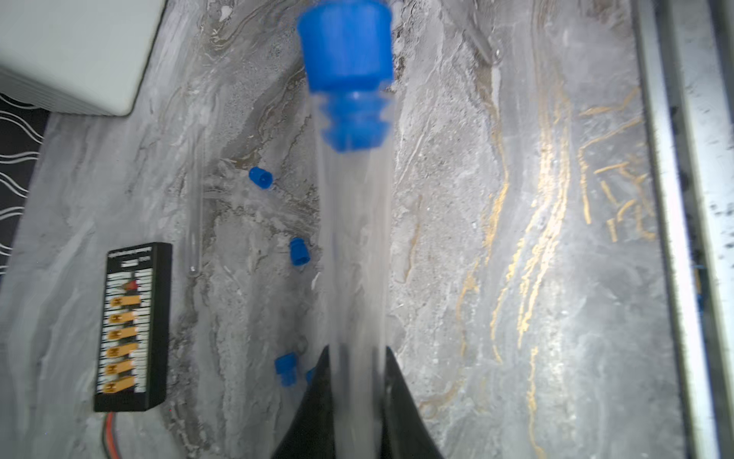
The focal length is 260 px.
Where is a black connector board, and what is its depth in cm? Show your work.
Location: (136, 303)
Edges: (102, 325), (167, 328)
Size in the image = sqrt((167 - 102)^2 + (328 - 325)^2) = 65 px
Real size ≈ 6.7 cm
Depth = focal length * real size / size in the image = 260 * 6.7 / 65 = 26.8 cm
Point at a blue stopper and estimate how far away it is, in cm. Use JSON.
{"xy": [299, 252], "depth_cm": 22.5}
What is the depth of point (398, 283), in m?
0.204
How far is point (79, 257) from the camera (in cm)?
30.9
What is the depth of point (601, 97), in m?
0.190
